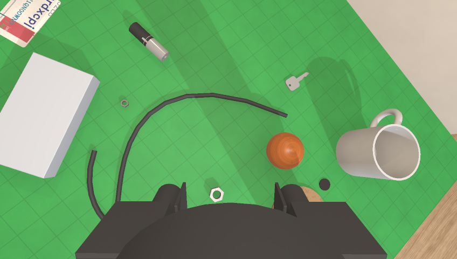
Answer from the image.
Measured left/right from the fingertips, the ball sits 7.8 cm right.
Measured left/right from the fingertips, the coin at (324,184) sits 15.8 cm right.
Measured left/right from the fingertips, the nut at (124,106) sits 15.5 cm left.
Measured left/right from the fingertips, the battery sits 12.1 cm left.
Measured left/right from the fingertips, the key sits 11.0 cm right.
